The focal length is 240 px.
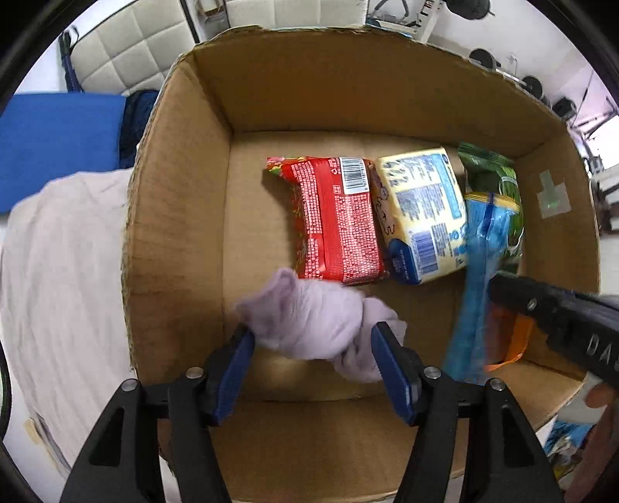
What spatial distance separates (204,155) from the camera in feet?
0.446

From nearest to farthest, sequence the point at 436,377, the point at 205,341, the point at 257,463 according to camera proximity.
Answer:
the point at 436,377
the point at 257,463
the point at 205,341

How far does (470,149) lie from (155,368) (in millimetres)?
258

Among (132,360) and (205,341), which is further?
(205,341)

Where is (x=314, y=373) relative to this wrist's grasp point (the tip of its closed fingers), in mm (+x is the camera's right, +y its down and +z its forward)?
(2, 52, 44)

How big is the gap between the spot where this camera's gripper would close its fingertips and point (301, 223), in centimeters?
6.7

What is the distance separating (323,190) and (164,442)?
172 millimetres

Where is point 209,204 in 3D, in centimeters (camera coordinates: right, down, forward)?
(-7.2, -4.1, 15.1)

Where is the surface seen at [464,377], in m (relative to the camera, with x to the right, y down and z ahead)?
(0.122, 0.091, 0.147)

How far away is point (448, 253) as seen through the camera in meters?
0.144

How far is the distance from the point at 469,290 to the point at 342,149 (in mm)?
152

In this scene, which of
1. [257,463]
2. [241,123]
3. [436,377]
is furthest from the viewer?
[241,123]

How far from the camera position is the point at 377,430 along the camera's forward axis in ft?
0.412

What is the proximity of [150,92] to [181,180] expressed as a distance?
65.7 centimetres

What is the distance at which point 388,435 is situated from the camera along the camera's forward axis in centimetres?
11.8

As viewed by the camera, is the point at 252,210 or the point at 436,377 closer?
the point at 436,377

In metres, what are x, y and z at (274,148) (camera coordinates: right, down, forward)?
(-0.033, -0.098, 0.185)

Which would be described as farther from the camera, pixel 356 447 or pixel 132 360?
pixel 356 447

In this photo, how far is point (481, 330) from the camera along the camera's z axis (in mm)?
137

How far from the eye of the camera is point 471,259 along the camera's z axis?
14.0 centimetres

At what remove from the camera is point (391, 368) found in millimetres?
82

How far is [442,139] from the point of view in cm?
18.3

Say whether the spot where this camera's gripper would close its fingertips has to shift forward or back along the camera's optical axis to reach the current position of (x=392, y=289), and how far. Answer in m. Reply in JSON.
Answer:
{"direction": "forward", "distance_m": 0.053}

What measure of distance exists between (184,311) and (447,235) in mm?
173

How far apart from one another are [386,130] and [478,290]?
0.503 feet

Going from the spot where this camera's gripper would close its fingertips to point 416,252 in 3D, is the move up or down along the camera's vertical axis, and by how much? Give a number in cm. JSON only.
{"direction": "up", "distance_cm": 4.2}

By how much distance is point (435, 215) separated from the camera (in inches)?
5.66
